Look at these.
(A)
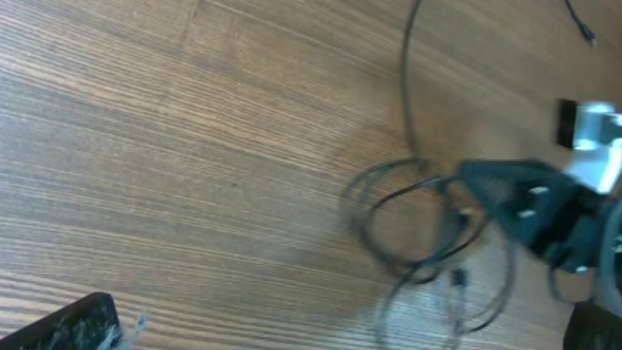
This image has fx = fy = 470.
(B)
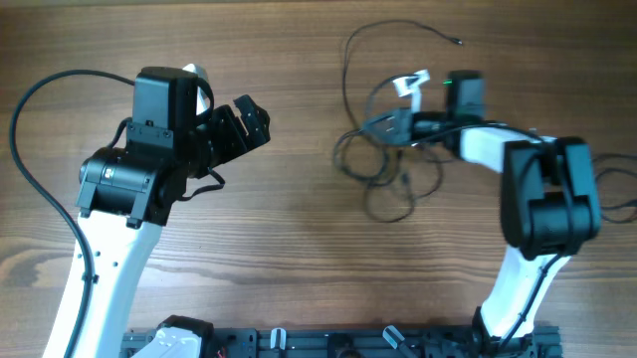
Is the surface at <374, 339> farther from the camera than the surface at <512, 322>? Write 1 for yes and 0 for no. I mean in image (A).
0

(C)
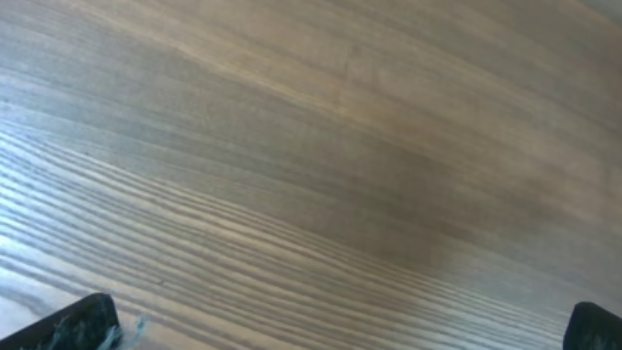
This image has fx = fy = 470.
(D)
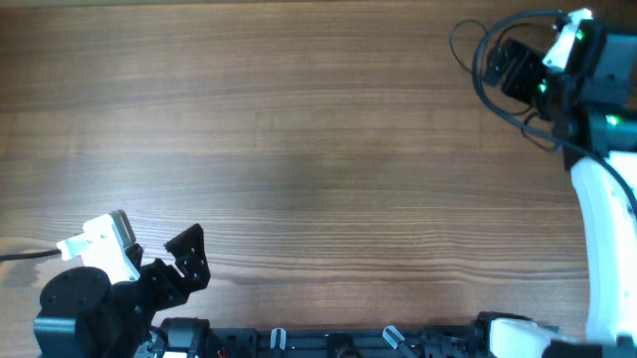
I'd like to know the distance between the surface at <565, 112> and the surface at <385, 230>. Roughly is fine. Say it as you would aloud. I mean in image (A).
Seven inches

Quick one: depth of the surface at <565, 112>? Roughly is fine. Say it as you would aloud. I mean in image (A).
Fifteen inches

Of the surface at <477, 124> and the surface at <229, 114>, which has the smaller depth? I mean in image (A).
The surface at <229, 114>

